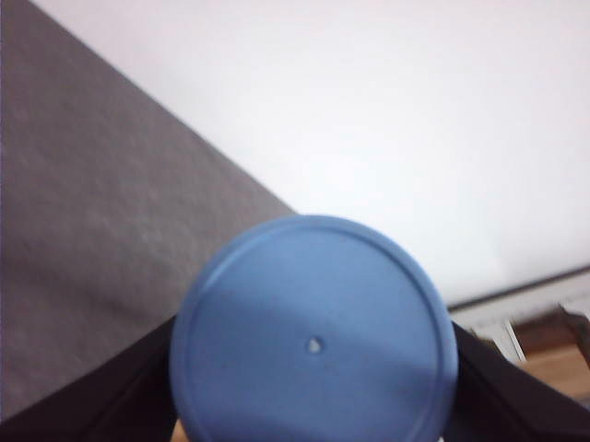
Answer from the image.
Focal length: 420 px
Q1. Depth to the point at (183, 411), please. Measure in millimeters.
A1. 81

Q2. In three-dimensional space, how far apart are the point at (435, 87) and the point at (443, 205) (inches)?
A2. 14.1

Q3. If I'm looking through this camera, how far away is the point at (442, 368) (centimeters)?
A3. 8.6

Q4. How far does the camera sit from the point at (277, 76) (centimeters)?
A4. 58.3

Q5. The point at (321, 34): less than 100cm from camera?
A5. Yes.

